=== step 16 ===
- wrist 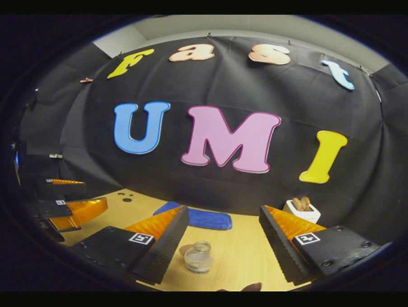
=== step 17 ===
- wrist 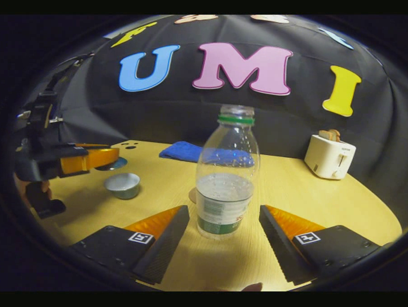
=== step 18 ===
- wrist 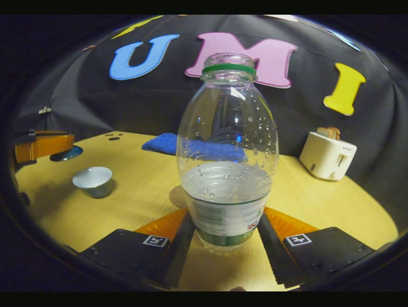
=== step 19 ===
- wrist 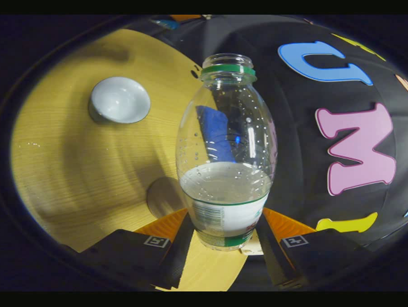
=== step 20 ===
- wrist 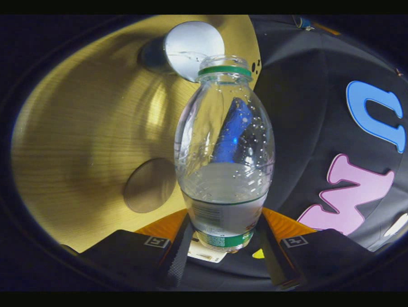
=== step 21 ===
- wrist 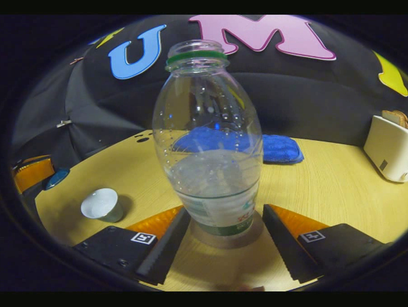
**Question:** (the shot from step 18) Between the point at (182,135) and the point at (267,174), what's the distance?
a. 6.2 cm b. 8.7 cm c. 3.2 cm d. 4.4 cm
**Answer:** a

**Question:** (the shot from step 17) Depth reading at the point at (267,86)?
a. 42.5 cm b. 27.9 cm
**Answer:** a

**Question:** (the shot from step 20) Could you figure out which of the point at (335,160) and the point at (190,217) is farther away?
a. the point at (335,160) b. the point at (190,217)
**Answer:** a

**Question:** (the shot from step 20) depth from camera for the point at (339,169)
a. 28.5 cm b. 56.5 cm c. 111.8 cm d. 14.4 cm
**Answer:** a

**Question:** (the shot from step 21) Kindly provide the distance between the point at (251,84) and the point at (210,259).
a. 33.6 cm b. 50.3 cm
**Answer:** b

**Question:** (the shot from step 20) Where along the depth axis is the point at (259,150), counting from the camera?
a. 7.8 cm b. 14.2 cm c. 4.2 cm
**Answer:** a

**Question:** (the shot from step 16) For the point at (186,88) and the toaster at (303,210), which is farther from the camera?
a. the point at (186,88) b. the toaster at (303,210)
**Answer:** a

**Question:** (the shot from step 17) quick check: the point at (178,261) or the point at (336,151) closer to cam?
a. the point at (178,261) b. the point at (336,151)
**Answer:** a

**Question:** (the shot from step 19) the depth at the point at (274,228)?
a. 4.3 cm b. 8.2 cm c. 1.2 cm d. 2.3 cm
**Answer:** b

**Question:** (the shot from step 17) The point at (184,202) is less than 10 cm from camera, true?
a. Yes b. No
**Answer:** b

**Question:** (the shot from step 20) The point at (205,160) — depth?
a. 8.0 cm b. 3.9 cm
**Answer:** a

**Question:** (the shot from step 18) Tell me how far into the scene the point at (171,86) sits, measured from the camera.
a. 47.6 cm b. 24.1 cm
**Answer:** a

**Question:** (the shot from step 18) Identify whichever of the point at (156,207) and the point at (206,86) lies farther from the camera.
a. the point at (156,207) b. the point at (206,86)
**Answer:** a

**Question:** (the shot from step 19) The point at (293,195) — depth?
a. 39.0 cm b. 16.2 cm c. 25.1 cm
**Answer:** a

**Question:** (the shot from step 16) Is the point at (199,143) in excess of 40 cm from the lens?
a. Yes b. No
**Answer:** a

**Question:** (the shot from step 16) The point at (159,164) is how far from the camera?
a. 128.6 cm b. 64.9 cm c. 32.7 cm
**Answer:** b

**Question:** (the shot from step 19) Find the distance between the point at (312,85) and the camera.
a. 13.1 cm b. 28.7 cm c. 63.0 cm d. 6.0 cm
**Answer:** b

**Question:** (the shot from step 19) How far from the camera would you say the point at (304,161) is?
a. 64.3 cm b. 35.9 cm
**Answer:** b

